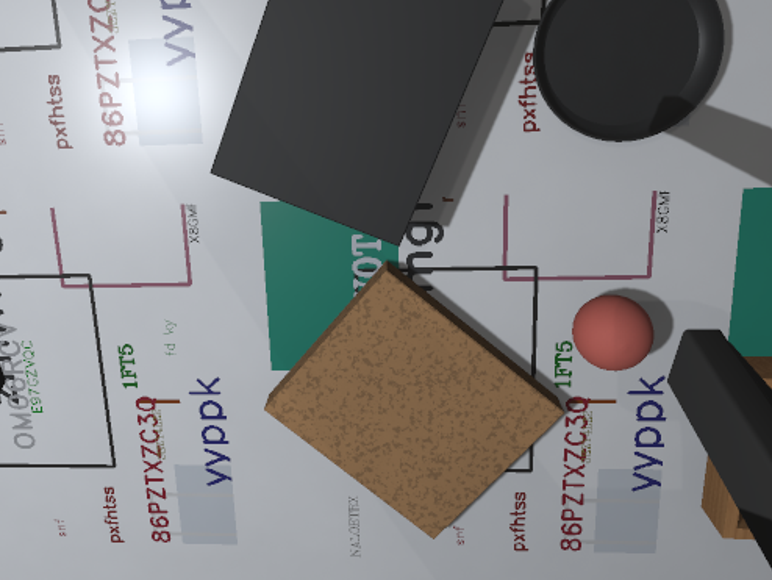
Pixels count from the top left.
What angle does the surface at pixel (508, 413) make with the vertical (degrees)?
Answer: 90
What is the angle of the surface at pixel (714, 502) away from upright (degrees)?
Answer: 0
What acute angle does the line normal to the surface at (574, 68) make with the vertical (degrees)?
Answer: 0
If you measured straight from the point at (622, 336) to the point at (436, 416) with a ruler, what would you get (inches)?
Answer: 4
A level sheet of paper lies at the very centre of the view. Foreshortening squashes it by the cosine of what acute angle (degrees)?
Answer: 19
